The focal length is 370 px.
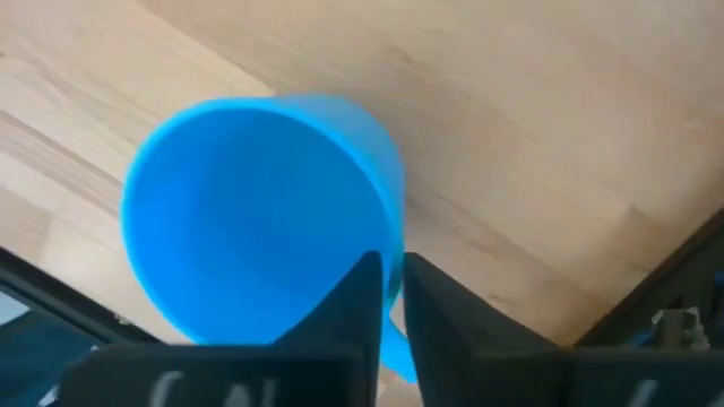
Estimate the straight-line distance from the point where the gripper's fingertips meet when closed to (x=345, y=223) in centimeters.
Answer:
7.2

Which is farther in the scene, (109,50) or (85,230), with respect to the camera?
(85,230)

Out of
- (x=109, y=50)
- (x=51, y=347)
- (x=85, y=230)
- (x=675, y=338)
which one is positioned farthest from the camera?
(x=51, y=347)

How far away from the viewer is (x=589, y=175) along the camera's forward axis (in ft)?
0.588

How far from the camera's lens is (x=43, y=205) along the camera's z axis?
0.223m

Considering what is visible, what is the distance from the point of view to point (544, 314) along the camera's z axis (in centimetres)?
20.6

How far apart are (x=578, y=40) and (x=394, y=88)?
0.083m

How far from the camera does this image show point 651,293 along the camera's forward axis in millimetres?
187

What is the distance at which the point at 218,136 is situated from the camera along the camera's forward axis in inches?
5.05

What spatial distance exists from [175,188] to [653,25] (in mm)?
203

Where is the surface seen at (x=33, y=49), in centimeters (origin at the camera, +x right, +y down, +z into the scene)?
(-17.2, -8.1, 19.3)

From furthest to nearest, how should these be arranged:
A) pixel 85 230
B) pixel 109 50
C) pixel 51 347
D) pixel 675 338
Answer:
pixel 51 347 > pixel 85 230 > pixel 109 50 > pixel 675 338

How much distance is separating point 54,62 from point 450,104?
0.207 metres

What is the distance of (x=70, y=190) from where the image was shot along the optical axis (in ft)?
0.713

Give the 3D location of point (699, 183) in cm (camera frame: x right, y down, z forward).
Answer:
(16.1, -0.9, 17.4)

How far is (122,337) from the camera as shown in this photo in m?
0.246

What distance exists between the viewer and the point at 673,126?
168 mm

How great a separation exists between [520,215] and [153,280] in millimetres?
166

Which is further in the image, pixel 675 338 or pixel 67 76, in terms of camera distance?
pixel 67 76

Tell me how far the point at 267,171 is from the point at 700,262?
0.207 meters

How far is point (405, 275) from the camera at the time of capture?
9.1 cm

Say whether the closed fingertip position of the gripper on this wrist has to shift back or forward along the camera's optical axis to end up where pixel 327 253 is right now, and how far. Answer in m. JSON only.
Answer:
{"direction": "forward", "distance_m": 0.061}

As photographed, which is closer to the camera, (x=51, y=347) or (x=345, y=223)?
(x=345, y=223)

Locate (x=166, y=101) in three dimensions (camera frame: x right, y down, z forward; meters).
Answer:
(-0.102, -0.054, 0.193)

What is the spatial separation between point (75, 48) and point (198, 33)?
2.72 inches

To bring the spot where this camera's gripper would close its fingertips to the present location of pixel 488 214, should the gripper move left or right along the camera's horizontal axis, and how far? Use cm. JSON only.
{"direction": "right", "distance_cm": 5.5}

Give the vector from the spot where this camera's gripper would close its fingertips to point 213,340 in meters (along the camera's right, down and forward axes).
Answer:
(-0.057, 0.025, 0.008)
